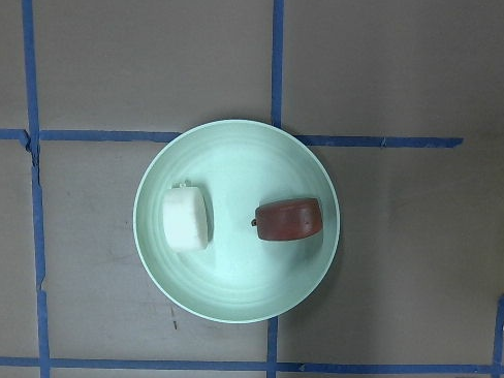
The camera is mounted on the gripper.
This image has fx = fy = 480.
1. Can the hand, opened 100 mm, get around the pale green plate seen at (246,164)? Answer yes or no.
No
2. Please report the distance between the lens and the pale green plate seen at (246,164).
473 mm
